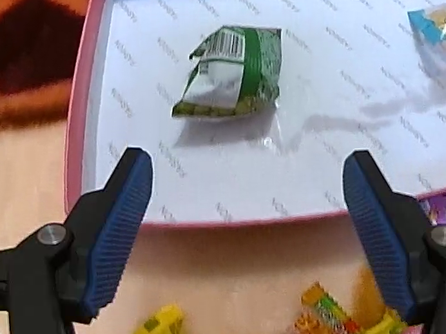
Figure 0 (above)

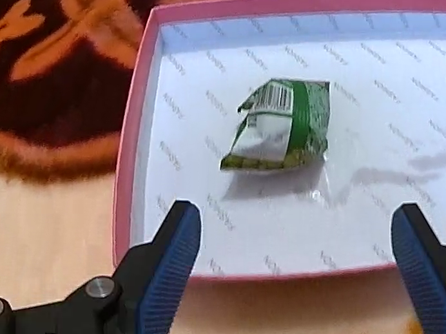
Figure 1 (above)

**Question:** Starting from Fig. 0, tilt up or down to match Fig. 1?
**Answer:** Up.

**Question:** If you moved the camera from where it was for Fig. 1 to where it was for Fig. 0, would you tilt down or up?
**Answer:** Down.

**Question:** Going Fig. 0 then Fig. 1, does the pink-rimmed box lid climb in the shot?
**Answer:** No.

